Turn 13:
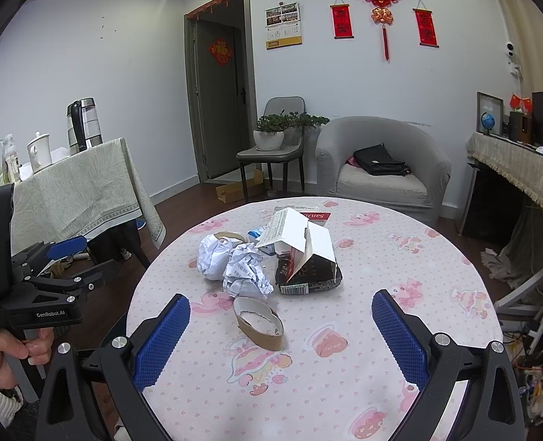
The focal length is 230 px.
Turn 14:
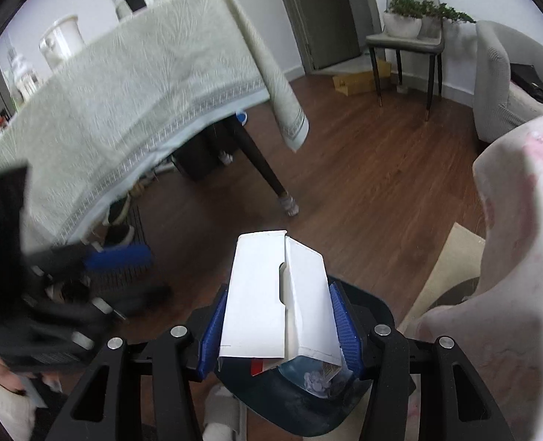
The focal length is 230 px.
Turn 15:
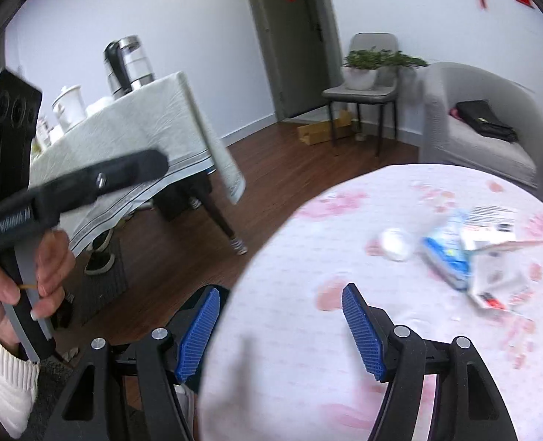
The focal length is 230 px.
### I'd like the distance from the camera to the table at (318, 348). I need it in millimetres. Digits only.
131

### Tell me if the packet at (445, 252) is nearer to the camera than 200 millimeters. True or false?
true

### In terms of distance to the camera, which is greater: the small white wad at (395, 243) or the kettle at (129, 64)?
kettle

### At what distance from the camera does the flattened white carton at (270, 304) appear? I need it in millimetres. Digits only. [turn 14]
94

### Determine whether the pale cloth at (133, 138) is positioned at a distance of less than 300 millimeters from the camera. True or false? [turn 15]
false

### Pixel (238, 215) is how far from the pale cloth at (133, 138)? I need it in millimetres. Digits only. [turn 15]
733

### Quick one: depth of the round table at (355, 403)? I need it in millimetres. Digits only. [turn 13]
125

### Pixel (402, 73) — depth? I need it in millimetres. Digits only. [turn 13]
1116

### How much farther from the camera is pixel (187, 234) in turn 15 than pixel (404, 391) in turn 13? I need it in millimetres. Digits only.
1003

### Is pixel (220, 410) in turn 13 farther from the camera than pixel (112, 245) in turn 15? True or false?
false

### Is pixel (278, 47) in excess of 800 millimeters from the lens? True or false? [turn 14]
true

